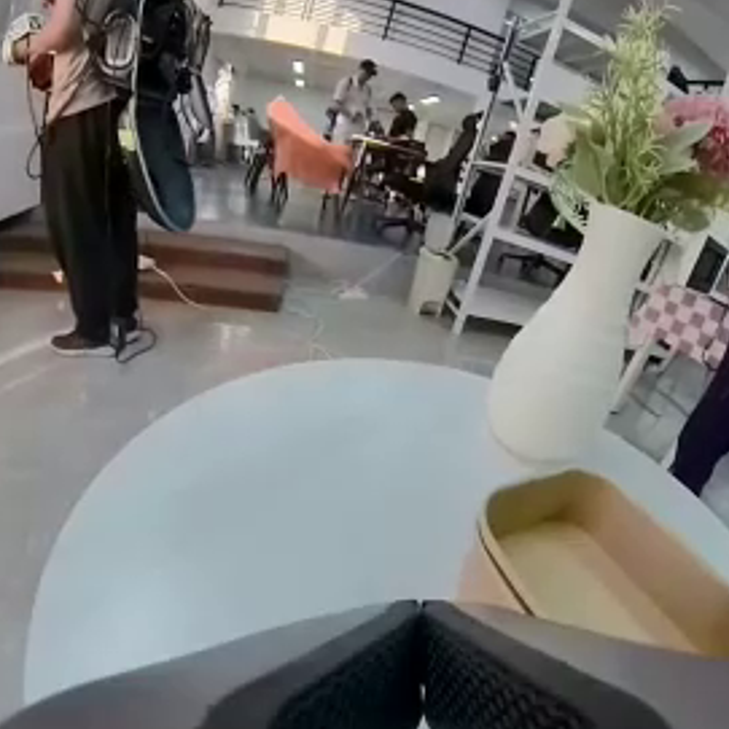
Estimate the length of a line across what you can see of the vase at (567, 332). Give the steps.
True span ≈ 7.5 cm
Endpoints: (530, 318), (623, 355)
Span in pixels = √((623 − 530)² + (355 − 318)²) = 100 px
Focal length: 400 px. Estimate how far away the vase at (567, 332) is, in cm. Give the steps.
Depth = focal length × true span / span in pixels = 400 × 7.5 / 100 = 30.0 cm
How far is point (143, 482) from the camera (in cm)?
20.6
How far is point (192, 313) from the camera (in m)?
1.769
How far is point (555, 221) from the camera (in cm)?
279.3
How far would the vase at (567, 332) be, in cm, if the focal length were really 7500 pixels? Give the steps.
Depth = focal length × true span / span in pixels = 7500 × 7.5 / 100 = 562.5 cm
